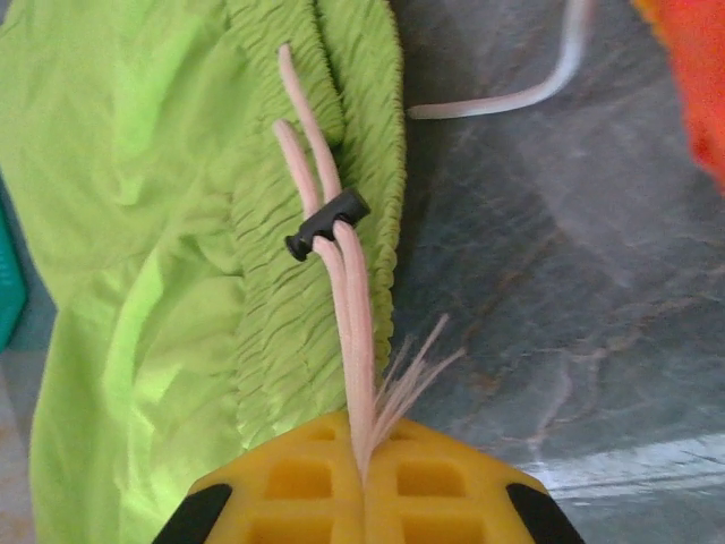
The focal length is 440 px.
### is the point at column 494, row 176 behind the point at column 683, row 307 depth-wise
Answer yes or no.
yes

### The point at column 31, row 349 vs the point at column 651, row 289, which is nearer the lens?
the point at column 651, row 289

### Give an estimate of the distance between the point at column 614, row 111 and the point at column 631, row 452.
~10.7cm

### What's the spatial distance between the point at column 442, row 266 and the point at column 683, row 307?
~8.0cm

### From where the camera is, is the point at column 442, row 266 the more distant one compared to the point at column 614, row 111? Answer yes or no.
yes

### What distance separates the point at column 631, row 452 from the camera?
~14.1cm

